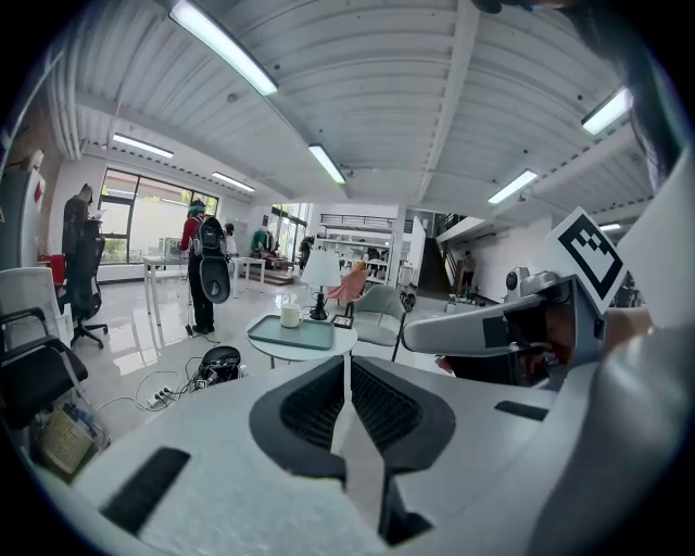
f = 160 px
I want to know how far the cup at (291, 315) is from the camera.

It's roughly 0.67 m from the lens.

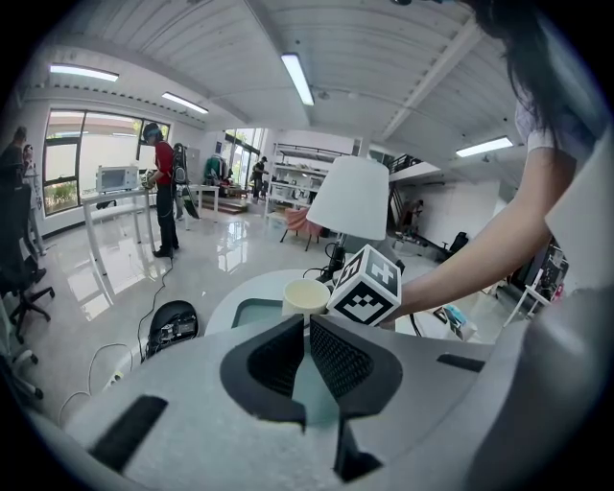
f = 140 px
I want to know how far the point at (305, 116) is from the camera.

It's roughly 2.62 m from the lens.

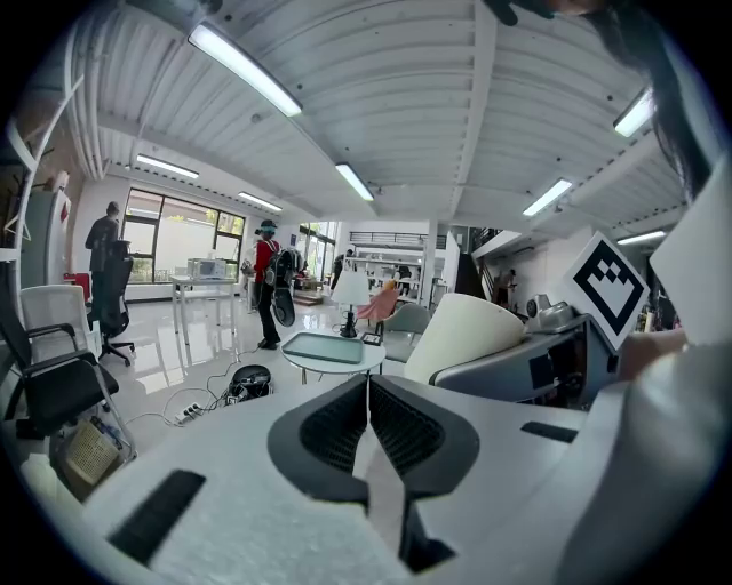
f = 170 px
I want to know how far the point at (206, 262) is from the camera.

It's roughly 1.63 m from the lens.

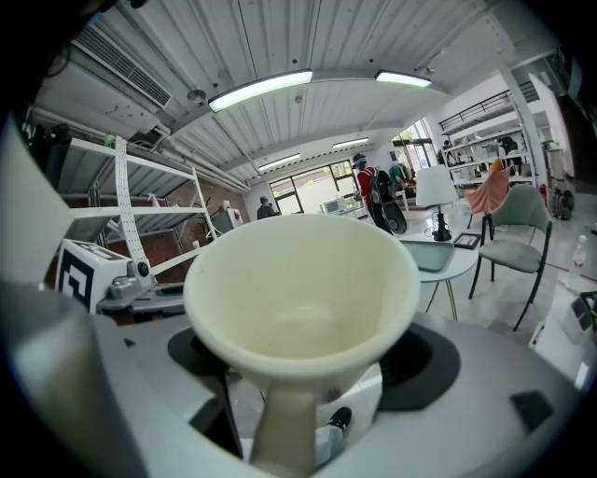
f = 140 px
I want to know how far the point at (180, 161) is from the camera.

It's roughly 1.67 m from the lens.

